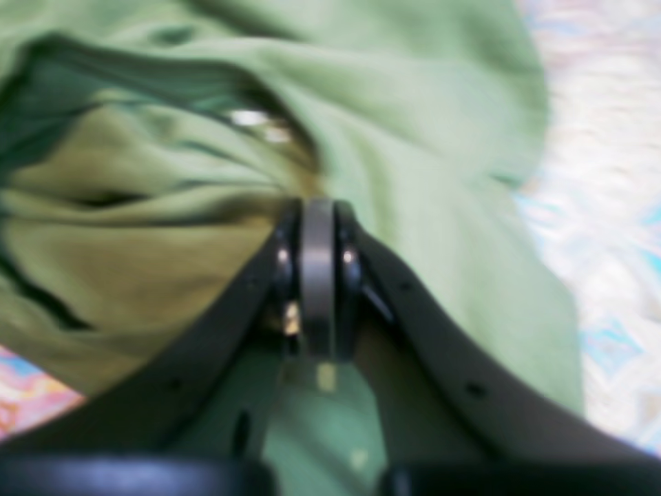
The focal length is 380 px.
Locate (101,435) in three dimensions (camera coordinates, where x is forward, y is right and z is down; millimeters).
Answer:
(47, -29, 24)

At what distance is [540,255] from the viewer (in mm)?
202

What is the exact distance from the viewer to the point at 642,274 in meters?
0.211

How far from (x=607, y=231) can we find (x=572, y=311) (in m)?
0.056

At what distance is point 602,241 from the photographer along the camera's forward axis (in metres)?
0.213

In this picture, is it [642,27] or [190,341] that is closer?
[190,341]

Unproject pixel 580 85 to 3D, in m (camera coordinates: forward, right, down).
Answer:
(0.238, 0.156, -0.102)

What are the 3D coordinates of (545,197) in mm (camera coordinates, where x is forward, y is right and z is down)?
(217, 122, -29)

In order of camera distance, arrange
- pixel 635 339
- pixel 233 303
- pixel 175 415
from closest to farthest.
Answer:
1. pixel 175 415
2. pixel 233 303
3. pixel 635 339

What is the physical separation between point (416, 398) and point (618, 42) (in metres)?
0.299

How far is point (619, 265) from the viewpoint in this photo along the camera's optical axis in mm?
211

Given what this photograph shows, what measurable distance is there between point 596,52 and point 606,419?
222 mm

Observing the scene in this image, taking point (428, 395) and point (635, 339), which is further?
point (635, 339)

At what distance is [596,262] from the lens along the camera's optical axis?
8.26 inches

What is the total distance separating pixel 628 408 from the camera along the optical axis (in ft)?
0.628

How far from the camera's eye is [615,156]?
22.7cm

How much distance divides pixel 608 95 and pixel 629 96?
1.5 centimetres

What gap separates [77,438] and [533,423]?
2.36 inches

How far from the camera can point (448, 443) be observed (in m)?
0.057

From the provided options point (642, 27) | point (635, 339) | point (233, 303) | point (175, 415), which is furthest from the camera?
point (642, 27)

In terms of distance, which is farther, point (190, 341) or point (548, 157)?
point (548, 157)

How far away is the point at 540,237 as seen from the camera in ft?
0.691

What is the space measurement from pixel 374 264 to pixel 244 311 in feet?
0.104
